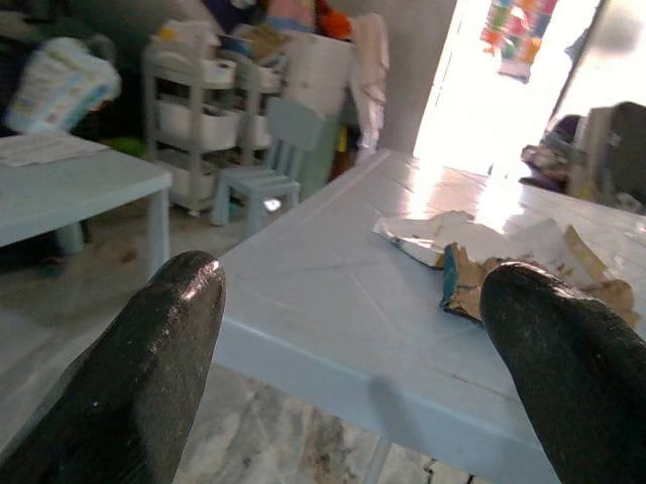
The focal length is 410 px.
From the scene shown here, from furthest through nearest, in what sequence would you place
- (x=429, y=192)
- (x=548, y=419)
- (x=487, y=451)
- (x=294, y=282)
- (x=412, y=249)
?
(x=429, y=192) > (x=412, y=249) > (x=294, y=282) > (x=487, y=451) > (x=548, y=419)

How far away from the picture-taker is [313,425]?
1.05 metres

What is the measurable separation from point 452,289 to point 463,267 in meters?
0.03

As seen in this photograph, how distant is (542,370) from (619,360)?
0.68 inches

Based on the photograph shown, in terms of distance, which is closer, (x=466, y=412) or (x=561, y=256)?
(x=466, y=412)

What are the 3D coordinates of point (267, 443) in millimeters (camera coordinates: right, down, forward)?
(-137, 491, 984)

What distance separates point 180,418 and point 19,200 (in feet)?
3.48

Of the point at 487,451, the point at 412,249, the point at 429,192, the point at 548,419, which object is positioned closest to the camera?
the point at 548,419

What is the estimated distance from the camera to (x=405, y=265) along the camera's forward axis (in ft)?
1.29

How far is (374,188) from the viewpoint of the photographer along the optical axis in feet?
2.10

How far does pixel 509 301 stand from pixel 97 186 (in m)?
1.14

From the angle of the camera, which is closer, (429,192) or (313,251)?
(313,251)

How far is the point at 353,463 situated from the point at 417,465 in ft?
0.54

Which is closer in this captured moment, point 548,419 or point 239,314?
point 548,419

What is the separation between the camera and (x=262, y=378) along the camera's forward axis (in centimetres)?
26.9

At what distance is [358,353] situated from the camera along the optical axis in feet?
0.87

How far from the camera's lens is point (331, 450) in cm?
99.8

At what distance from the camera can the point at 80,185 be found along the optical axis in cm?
102.3

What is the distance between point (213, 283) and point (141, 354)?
0.03 m

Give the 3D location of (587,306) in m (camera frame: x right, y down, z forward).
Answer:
(0.047, 0.012, 0.073)

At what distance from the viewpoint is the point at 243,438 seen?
983 millimetres

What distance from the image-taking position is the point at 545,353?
7.9 cm

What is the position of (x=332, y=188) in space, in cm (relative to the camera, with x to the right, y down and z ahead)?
(1.1, -7.4, 59.4)
